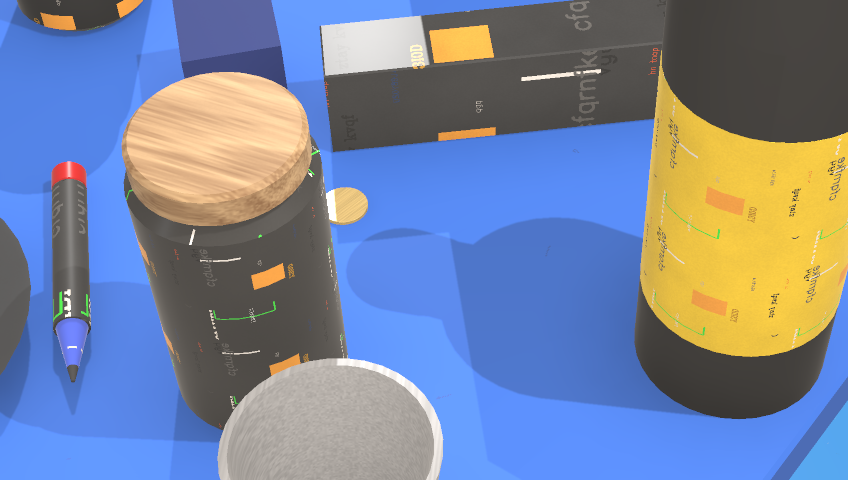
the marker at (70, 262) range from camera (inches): 24.8
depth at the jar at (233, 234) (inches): 19.5
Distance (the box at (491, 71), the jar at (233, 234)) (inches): 8.0
